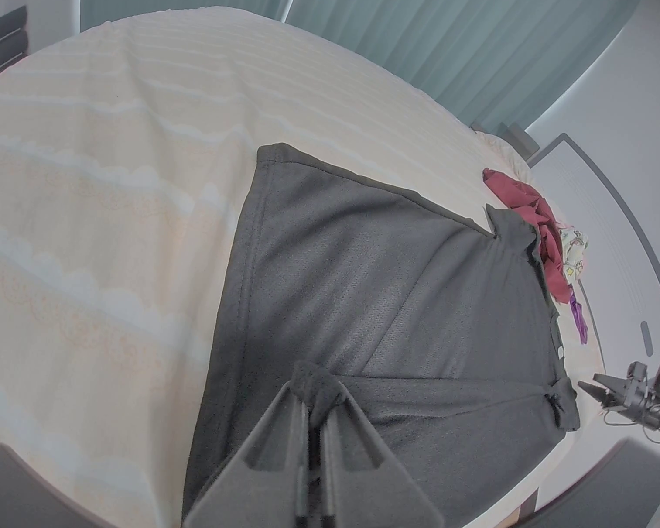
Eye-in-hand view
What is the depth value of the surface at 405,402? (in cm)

Maybe 11.9 cm.

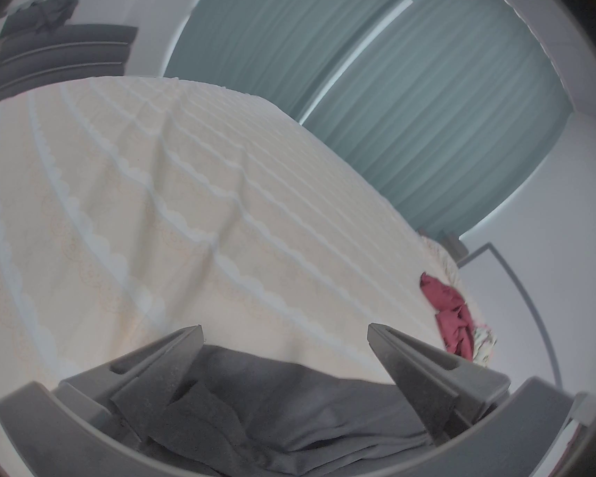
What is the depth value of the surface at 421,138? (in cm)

Maybe 115.8 cm.

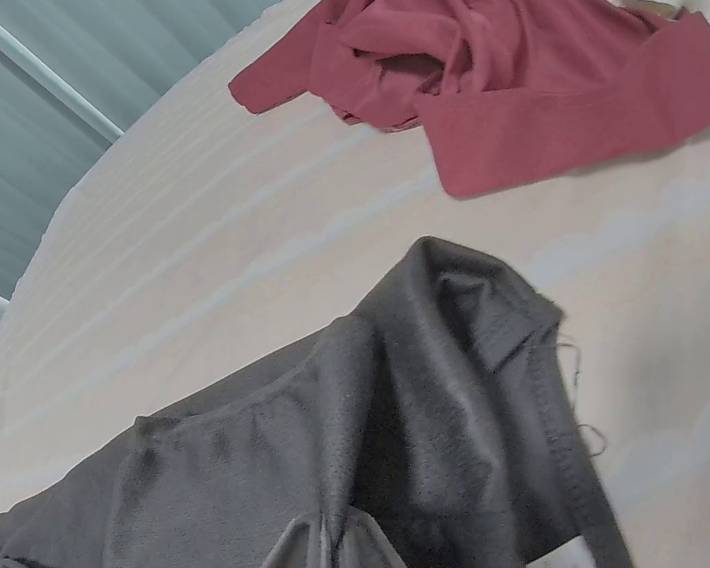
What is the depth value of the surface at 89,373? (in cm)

Maybe 26.0 cm.

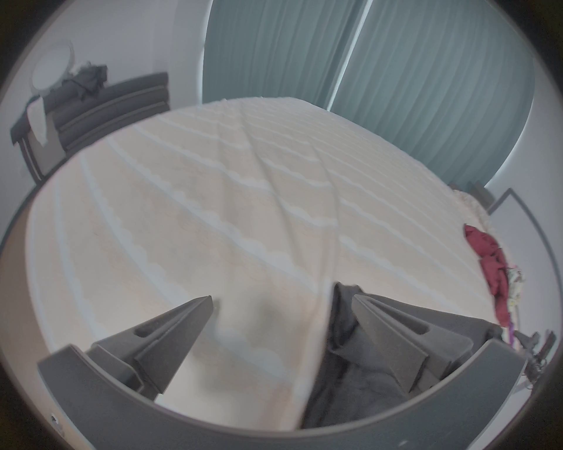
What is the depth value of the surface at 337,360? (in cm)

Maybe 9.2 cm.

